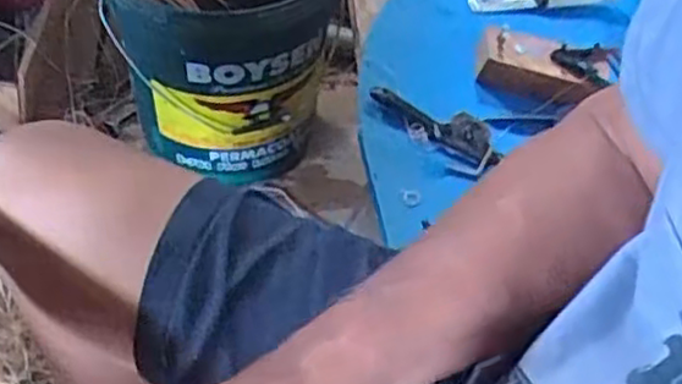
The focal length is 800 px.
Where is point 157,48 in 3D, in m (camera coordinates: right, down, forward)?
(-0.217, -0.169, 0.921)

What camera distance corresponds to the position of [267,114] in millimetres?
1015

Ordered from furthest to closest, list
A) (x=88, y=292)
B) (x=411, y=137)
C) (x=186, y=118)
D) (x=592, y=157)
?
(x=186, y=118) → (x=411, y=137) → (x=88, y=292) → (x=592, y=157)

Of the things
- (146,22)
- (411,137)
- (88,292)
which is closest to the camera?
(88,292)

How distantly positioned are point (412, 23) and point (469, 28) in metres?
0.08

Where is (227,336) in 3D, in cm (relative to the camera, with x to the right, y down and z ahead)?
(-6.8, 8.5, 47.7)

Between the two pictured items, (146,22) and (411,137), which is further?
(146,22)

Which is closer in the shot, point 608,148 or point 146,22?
point 608,148

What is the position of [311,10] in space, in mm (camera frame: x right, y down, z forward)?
(-37, -216, 947)

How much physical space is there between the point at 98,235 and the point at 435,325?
25.5 centimetres

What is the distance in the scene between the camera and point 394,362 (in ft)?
1.10

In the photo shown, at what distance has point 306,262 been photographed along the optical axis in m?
0.50

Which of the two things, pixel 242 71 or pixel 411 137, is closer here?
pixel 411 137

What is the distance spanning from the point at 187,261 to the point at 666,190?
0.28 meters

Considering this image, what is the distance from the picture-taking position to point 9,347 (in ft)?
2.95

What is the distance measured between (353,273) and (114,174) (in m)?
0.17

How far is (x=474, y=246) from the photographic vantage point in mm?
371

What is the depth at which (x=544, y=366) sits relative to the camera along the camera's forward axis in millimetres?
350

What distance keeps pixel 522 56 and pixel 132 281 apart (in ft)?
1.63

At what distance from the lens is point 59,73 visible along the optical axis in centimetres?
119.7

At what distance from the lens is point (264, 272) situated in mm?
487

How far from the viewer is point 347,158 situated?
1179 millimetres

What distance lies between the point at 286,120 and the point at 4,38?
498 mm
